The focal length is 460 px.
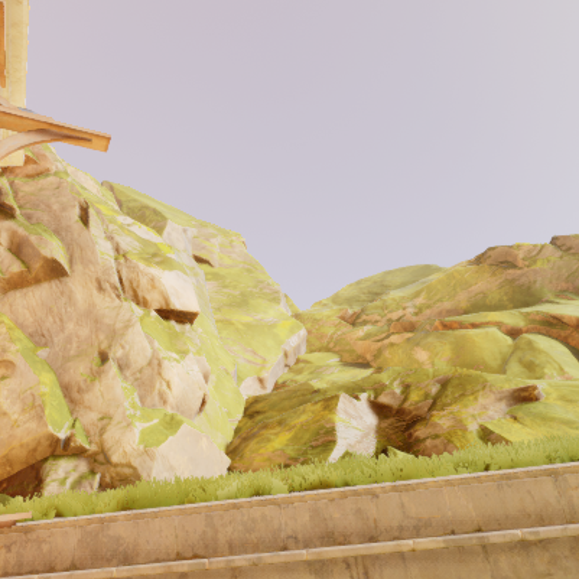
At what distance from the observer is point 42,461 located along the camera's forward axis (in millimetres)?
8336

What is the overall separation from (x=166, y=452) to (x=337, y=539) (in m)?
4.40

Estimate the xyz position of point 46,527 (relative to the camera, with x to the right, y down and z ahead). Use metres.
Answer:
(-2.86, 2.81, 5.75)

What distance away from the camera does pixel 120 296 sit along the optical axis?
33.3 feet

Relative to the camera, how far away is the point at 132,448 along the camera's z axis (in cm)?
838

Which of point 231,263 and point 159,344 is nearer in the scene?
point 159,344

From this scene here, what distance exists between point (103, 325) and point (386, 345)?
939cm

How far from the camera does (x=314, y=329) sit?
1830 cm

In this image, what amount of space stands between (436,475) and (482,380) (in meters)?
4.22

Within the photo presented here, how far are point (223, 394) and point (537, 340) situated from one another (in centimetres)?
829

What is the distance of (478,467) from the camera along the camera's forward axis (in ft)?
18.7

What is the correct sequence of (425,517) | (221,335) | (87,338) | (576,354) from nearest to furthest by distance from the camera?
1. (425,517)
2. (87,338)
3. (576,354)
4. (221,335)

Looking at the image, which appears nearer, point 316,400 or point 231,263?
point 316,400

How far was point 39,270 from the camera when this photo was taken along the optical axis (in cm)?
1031

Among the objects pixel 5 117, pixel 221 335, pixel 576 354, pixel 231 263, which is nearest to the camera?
pixel 5 117

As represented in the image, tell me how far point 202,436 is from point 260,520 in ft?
13.4

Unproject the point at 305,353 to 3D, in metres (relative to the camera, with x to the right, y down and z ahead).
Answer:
(0.63, 2.36, 17.58)

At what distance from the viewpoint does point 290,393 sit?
37.5 ft

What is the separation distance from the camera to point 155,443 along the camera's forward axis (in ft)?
27.8

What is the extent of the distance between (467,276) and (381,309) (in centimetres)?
347

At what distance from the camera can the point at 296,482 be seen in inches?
229

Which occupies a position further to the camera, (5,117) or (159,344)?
(159,344)

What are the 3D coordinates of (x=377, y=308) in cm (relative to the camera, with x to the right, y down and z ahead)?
(350, 71, 1813)
